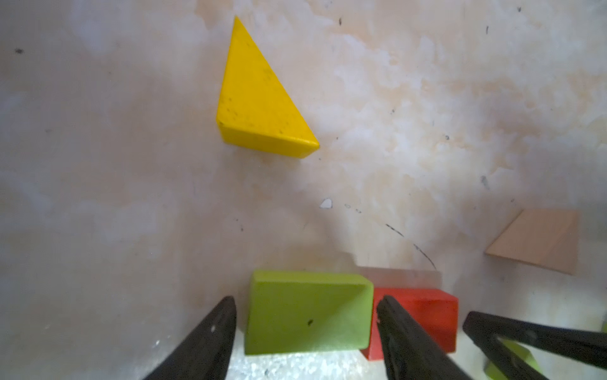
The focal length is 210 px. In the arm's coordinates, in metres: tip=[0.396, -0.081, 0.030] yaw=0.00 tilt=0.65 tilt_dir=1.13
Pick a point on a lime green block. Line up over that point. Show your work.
Lime green block: at (308, 312)
Spot straight below the gripper: (305, 307)
Gap right in the picture ≈ 0.002 m
Gap up in the picture ≈ -0.002 m
Picture right, in the arm's axes = (cos(yaw), sin(yaw)) = (cos(0.00), sin(0.00)) = (1.000, 0.000)
Picture up, in the arm's axes = (-sin(yaw), cos(yaw)) = (0.000, 1.000)
Move = gap right × picture right + gap up × picture up = 0.002 × (1.000, 0.000) + (-0.002) × (0.000, 1.000) = (0.002, -0.002) m
Goal = tip + move = (0.396, -0.081) + (0.002, -0.002) = (0.398, -0.083) m
Length of the move = √(0.002² + (-0.002)²) = 0.003 m
Lined up already (within 0.02 m)? 0.003 < 0.02, so yes
